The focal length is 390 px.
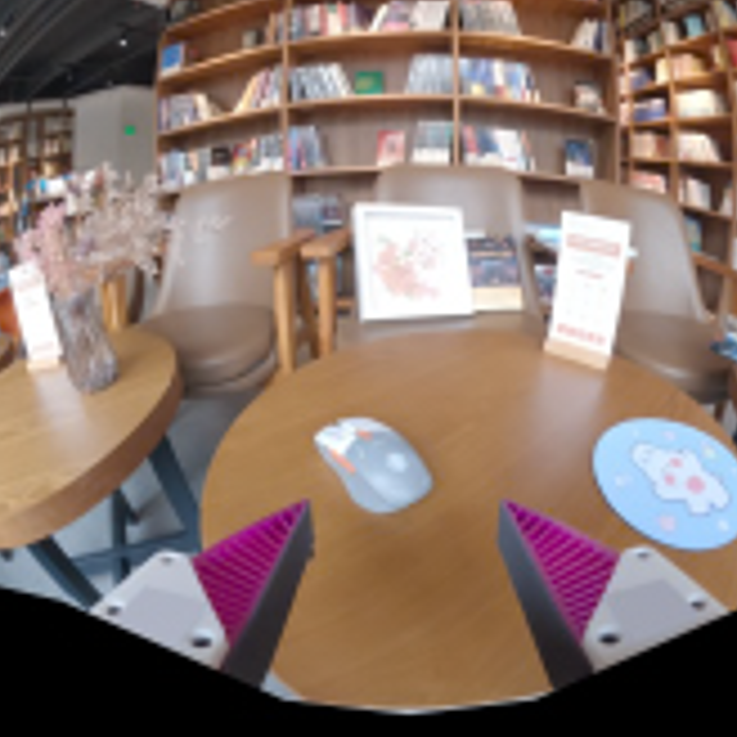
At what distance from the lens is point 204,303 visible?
1170 mm

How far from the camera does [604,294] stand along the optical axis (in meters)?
0.47

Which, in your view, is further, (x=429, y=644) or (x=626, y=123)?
(x=626, y=123)

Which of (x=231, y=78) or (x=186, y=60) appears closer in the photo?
(x=186, y=60)

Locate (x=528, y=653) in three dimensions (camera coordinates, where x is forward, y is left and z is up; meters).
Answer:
(0.184, -0.095, -0.184)

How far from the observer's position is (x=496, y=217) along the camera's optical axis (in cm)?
103.3

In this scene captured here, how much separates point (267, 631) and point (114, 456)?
15.27 inches

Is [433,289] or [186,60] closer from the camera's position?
[433,289]

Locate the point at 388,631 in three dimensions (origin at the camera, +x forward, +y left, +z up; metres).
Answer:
(0.215, -0.008, -0.172)

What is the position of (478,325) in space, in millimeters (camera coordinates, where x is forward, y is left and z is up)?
(899, -258, 101)

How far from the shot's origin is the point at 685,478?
288 mm

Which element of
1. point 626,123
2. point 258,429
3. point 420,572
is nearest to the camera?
point 420,572

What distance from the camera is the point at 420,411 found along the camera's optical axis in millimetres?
444

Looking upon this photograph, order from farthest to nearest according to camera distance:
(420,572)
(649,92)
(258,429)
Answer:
(649,92) → (258,429) → (420,572)

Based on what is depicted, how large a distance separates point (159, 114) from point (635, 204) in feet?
7.91

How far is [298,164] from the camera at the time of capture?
183.6cm

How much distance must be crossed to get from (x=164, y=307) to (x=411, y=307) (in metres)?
0.82

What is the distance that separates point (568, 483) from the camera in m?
0.32

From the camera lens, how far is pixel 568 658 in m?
0.06

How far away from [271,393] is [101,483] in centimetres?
25.0

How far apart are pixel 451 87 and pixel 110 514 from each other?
216.1 centimetres

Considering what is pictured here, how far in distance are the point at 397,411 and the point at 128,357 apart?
48.9cm

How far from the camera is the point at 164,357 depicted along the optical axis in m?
0.59
